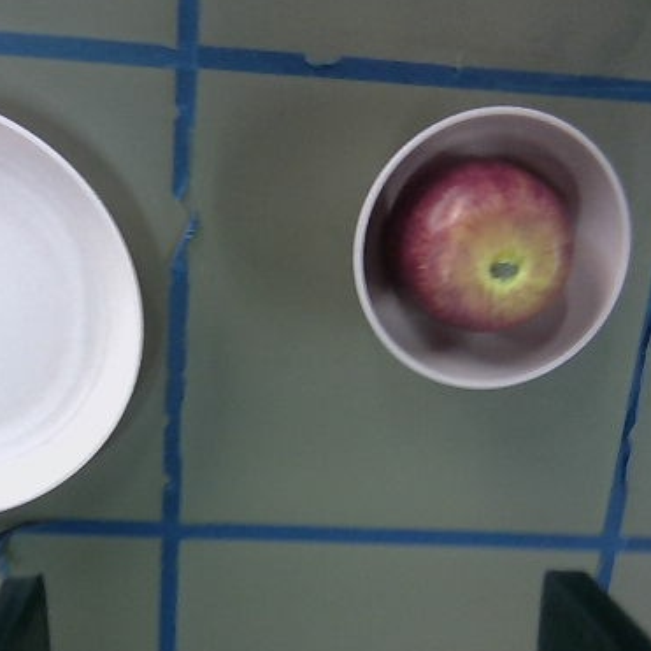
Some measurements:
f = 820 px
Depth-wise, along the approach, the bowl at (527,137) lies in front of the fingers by 22.8 cm.
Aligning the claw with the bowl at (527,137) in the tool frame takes 11.2 cm right and 10.6 cm up.
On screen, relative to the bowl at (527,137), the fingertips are lower.
